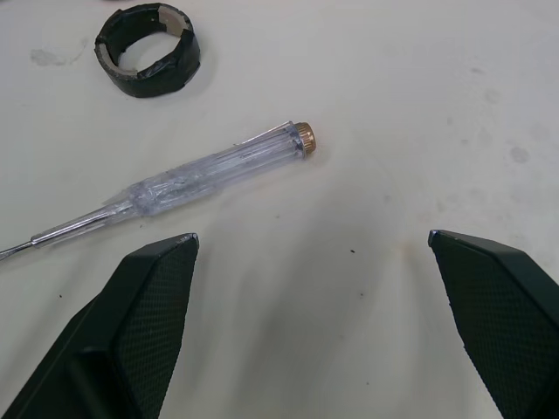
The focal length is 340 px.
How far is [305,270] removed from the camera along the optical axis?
0.397 ft

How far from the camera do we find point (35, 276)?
120 mm

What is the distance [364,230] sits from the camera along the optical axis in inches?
4.96

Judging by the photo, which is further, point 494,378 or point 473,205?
point 473,205

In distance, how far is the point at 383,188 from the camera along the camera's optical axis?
132mm

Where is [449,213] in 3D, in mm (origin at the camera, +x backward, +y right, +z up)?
(-129, 63, -1)

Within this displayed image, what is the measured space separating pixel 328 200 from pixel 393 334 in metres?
0.05

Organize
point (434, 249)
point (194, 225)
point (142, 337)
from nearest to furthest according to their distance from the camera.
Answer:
point (142, 337) → point (434, 249) → point (194, 225)

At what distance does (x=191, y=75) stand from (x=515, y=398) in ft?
0.50

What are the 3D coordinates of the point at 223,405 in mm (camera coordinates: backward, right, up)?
(-106, -18, -61)

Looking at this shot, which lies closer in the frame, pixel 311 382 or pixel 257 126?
pixel 311 382

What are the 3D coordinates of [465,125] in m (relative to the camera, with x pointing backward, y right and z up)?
(-0.141, 0.076, 0.035)

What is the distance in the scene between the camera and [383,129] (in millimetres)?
140

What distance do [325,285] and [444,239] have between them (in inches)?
1.67

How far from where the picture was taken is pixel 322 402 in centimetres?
10.6

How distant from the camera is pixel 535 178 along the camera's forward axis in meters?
0.13

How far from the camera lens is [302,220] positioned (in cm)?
12.7

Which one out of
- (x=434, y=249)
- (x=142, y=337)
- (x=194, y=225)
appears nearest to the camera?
(x=142, y=337)

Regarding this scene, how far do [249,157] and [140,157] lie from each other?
46 mm

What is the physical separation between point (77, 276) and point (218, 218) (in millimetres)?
53

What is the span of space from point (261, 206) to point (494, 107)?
10.7 centimetres

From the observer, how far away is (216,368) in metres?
0.11

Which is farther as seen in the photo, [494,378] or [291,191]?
[291,191]
